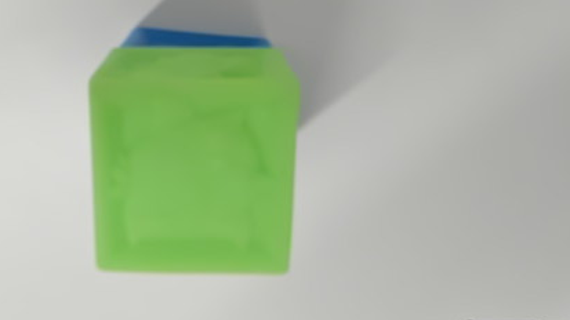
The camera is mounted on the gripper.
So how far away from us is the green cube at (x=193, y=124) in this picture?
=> 7.0 inches
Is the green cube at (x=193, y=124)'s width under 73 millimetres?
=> Yes
